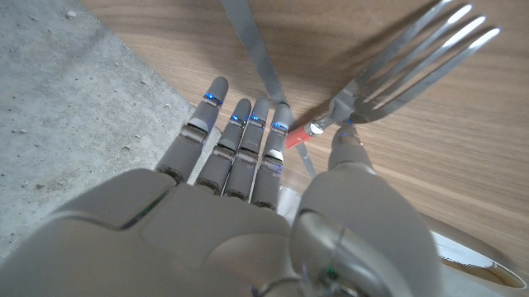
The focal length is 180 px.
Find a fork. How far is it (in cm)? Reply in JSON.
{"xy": [357, 107], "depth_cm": 9.7}
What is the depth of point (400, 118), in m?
0.113
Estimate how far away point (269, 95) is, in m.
0.169
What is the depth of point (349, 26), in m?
0.082
